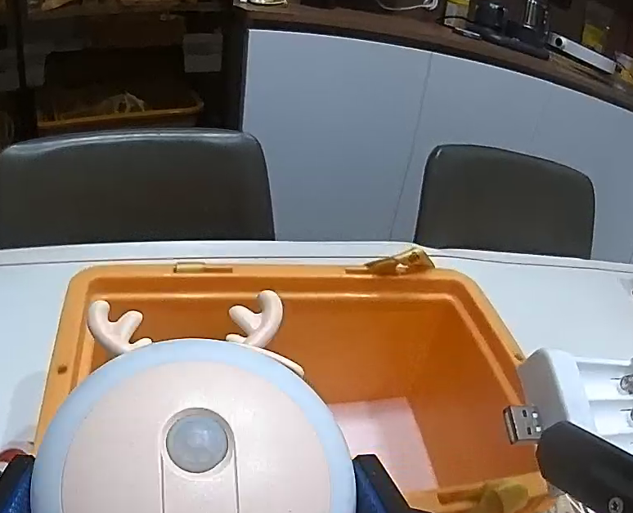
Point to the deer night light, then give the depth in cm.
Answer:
(190, 497), 8.4 cm

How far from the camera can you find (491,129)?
45.06 inches

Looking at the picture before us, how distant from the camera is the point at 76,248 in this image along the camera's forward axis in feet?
1.877

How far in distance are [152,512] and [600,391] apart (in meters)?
0.161

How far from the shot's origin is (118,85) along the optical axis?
1.127 metres

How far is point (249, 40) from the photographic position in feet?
2.800

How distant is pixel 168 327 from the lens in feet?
1.091

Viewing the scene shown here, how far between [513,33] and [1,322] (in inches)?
56.54

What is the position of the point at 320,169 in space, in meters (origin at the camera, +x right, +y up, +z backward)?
(0.014, 0.182, -1.051)

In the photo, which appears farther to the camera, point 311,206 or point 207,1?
point 311,206

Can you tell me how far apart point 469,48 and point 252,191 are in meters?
0.679

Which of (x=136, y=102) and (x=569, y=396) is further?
(x=136, y=102)

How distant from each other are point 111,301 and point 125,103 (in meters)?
0.833

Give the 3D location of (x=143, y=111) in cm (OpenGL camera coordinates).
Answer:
(-35.3, 32.1, -100.5)

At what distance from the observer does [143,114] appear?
0.998 m

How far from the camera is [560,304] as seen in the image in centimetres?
67.5

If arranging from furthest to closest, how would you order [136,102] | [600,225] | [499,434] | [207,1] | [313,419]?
[600,225], [136,102], [207,1], [499,434], [313,419]

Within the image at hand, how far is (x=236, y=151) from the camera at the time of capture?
2.165ft
